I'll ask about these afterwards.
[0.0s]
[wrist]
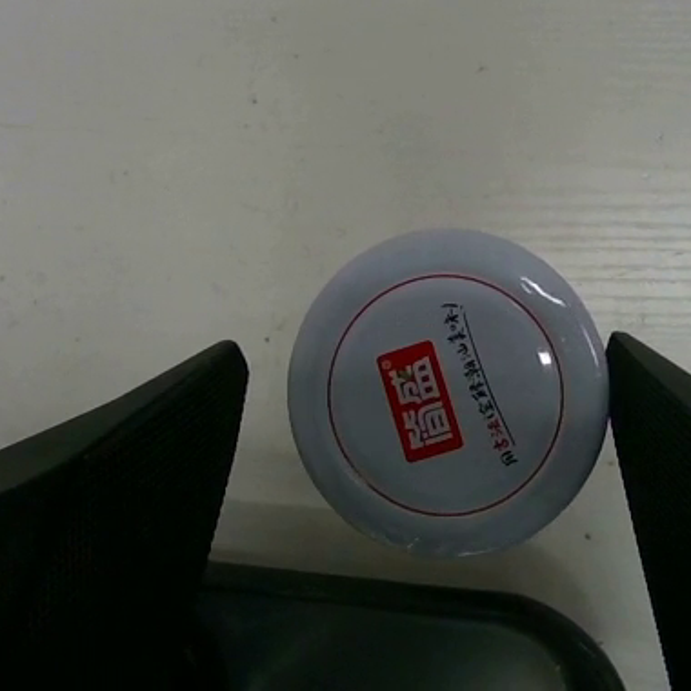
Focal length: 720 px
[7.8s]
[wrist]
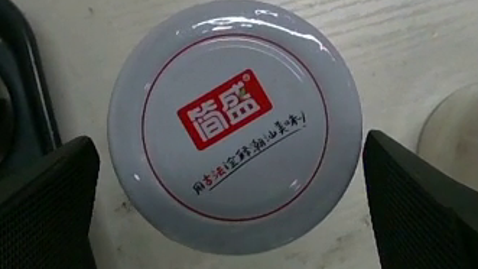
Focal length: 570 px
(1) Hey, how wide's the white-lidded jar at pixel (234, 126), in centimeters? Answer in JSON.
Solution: {"estimate_cm": 6.1}
